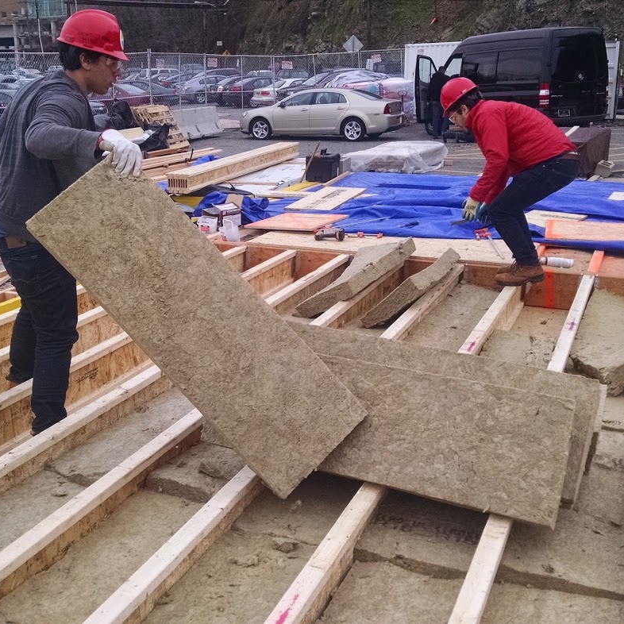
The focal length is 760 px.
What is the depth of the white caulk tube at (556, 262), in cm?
523.0
